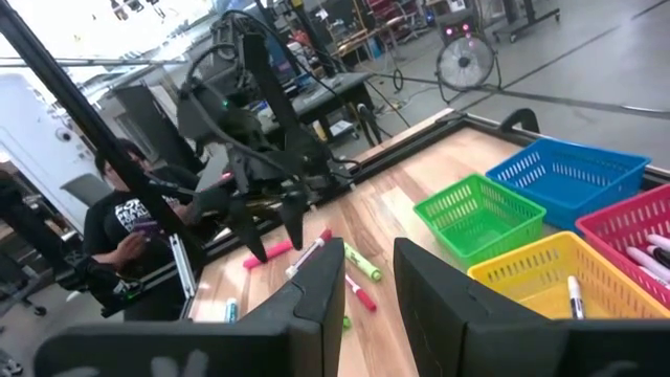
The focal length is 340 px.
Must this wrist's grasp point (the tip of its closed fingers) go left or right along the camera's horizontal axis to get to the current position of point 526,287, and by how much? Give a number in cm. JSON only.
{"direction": "right", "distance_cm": 19.6}

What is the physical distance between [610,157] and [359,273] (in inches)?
14.60

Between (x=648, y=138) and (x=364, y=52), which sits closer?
(x=648, y=138)

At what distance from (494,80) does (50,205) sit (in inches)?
188.73

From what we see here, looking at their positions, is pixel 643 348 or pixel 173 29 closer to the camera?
pixel 643 348

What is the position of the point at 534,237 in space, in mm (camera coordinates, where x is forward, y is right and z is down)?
(395, 232, 54)

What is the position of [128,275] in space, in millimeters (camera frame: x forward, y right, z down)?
(879, -543, 221)

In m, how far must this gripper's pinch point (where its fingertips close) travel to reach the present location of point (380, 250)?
0.464

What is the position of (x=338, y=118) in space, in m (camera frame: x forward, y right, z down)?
(3.627, 0.026, -0.770)

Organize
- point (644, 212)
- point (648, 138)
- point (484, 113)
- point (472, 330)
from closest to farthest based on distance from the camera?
1. point (472, 330)
2. point (644, 212)
3. point (648, 138)
4. point (484, 113)

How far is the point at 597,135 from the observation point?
6.470ft

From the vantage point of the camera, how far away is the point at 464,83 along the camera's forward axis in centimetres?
335.1

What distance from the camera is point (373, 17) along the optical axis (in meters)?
4.430

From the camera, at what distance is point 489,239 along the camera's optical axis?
46.8cm

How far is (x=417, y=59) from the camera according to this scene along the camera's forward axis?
455.2 cm

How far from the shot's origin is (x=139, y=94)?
3.910m

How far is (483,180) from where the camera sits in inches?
19.60

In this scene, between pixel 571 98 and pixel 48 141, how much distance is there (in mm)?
4658

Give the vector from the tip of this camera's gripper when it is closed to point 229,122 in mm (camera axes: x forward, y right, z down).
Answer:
(287, -135, -99)

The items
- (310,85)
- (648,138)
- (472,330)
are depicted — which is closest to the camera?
(472,330)

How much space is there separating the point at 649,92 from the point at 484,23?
2642 millimetres

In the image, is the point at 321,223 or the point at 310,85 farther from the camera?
the point at 310,85

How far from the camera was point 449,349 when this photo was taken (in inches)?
2.58

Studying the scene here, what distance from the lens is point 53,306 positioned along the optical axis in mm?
3471

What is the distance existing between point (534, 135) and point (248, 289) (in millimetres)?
608

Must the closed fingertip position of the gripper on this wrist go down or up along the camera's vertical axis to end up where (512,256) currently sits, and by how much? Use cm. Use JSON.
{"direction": "down", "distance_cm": 5.0}

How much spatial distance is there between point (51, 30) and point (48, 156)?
1427mm
